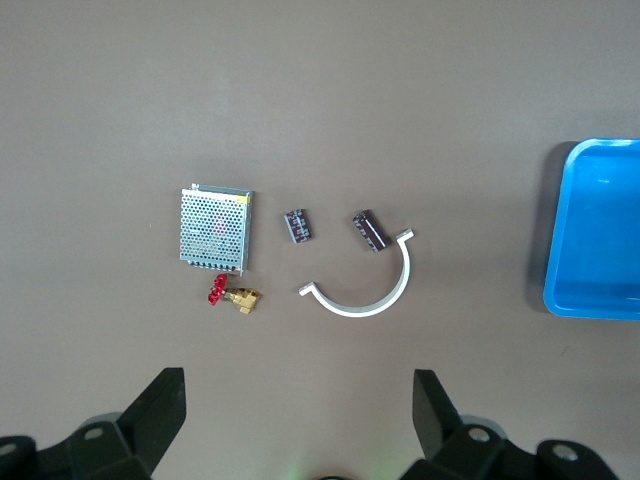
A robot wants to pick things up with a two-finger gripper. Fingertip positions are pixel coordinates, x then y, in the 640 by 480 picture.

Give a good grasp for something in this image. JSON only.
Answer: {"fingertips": [[210, 281], [233, 289]]}

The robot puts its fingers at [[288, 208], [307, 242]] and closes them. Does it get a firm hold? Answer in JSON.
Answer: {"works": true}

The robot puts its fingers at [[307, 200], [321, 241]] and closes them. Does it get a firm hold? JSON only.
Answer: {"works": false, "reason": "slips"}

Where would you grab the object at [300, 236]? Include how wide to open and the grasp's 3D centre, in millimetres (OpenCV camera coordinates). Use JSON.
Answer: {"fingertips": [[284, 229], [313, 219]], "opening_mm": 47, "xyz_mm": [-38, -30, 604]}

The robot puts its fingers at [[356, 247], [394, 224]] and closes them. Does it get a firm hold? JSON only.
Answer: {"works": true}

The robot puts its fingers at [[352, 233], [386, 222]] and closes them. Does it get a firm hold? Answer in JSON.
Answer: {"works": true}

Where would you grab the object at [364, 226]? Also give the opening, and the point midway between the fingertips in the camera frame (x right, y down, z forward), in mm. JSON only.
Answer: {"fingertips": [[358, 238], [383, 221]], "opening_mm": 47, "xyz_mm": [74, -22, 600]}

